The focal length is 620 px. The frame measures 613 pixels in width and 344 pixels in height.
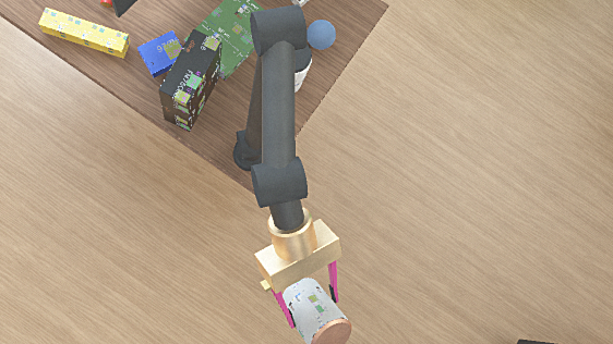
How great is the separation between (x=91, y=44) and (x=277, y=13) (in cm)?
69.6

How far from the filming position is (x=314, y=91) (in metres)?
1.416

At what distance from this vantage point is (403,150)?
2089 mm

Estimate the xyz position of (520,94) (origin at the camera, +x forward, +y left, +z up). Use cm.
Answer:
(220.5, -74.9, 27.3)

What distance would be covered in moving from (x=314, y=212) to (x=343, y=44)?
697mm

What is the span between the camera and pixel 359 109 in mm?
2093

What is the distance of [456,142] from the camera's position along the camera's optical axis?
2128 millimetres

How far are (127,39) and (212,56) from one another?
0.264 m

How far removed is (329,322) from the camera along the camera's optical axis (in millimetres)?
939

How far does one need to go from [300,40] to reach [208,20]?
2.101 feet

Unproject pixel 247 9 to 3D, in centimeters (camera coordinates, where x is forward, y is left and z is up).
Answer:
(139.7, 13.5, 37.1)

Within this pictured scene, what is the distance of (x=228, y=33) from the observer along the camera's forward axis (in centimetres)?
137.8

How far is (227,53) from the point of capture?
1367mm

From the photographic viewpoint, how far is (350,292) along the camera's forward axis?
1.963 meters
